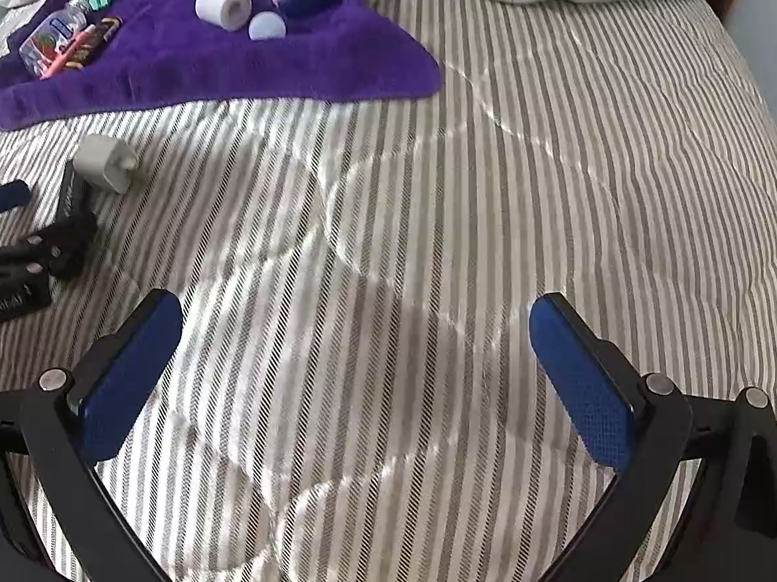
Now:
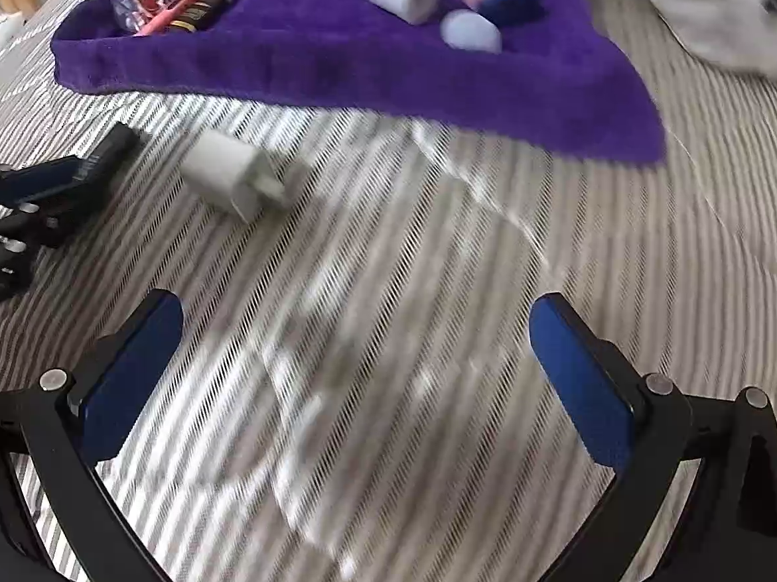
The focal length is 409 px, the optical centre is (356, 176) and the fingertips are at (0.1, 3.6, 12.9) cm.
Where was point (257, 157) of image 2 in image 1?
[118, 146]
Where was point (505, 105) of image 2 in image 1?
[283, 74]
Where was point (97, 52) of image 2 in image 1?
[14, 97]
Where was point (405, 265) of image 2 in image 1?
[218, 202]
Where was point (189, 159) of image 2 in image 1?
[77, 157]
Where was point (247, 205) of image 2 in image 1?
[118, 180]
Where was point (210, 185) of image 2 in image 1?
[89, 171]
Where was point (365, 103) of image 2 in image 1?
[195, 95]
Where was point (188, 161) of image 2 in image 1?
[76, 159]
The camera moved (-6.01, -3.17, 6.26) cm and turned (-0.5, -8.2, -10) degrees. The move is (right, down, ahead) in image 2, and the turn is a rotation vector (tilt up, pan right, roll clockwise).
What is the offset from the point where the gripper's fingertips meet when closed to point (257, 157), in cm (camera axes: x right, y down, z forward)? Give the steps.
Match in image 1: (118, 146)
Lens distortion: too large to triangulate
Depth by eye: about 15.3 cm
Right of the camera = (x - centre x) * depth / focal length = (257 - 356) * 15.3 / 409 = -3.7 cm
Down from the camera = (y - centre y) * depth / focal length = (157 - 176) * 15.3 / 409 = -0.7 cm
From the fingertips = (right, down, depth) - fingertips = (-3.7, -0.7, 15.3) - (0.1, 3.6, 12.9) = (-3.8, -4.3, 2.4) cm
Between the fingers? no
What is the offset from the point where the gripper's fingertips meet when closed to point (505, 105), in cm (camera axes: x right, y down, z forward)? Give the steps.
Match in image 1: (283, 74)
Lens distortion: too large to triangulate
Depth by eye: about 15.8 cm
Right of the camera: about 6.1 cm
Down from the camera: about -2.9 cm
From the fingertips = (right, down, depth) - fingertips = (6.1, -2.9, 15.8) - (0.1, 3.6, 12.9) = (6.0, -6.5, 2.9) cm
Between the fingers? no
